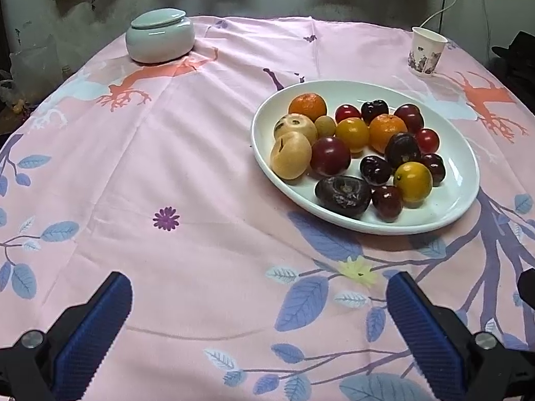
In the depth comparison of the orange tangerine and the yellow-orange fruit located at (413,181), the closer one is the yellow-orange fruit.
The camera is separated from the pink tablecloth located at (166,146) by 14 inches.
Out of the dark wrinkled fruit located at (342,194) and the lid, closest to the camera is the dark wrinkled fruit.
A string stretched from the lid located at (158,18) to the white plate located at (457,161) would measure 21 inches.
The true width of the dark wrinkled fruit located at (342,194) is 2 inches.
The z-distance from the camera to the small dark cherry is 10 inches.
